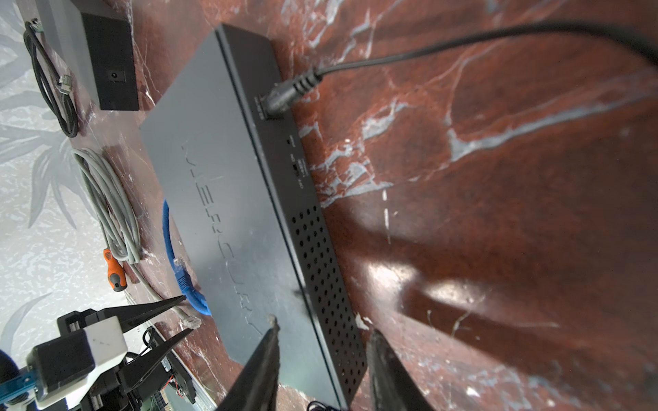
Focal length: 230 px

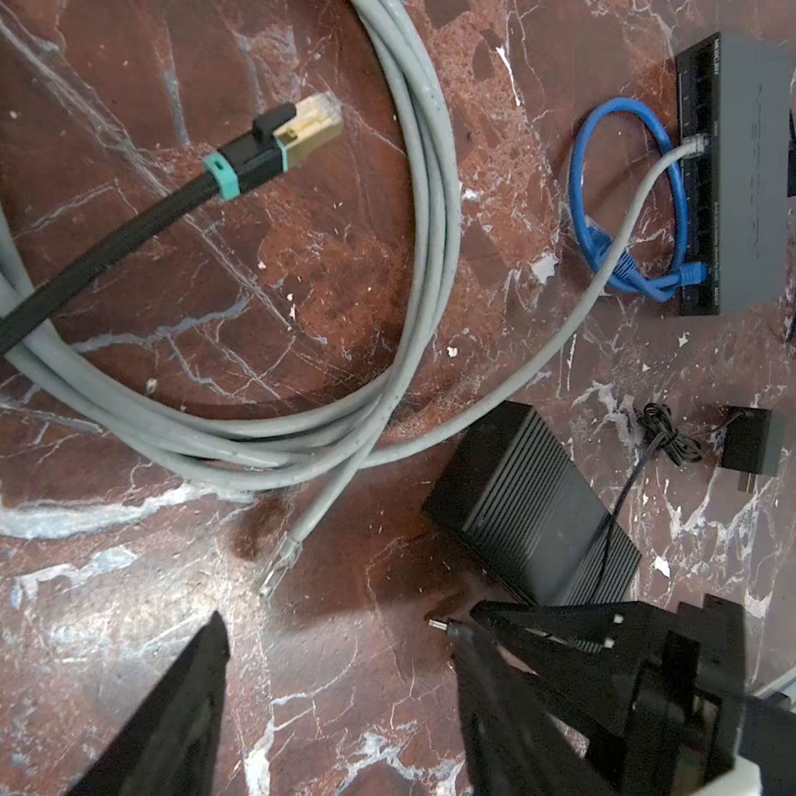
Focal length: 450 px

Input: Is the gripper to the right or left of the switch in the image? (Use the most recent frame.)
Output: Left
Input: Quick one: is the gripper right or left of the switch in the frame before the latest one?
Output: Right
